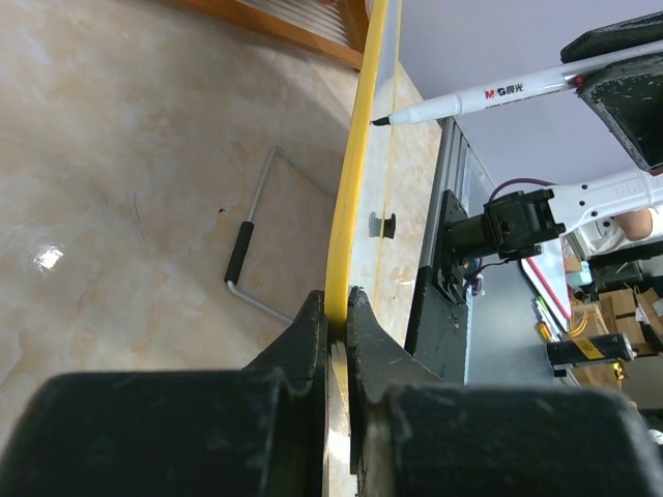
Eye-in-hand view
The spot at pixel column 462, row 123 or the spot at pixel column 64, row 312: which one is nearer the camera? Answer: The spot at pixel column 64, row 312.
Tell me how far into the scene the spot at pixel column 483, row 35 sits, measured from the camera. Answer: 67.1 centimeters.
distance the spot at pixel column 483, row 35 and the spot at pixel column 371, row 82 Answer: 65.0 centimeters.
Estimate the camera's range to the spot at pixel column 580, row 123. Answer: 75.7 centimeters.
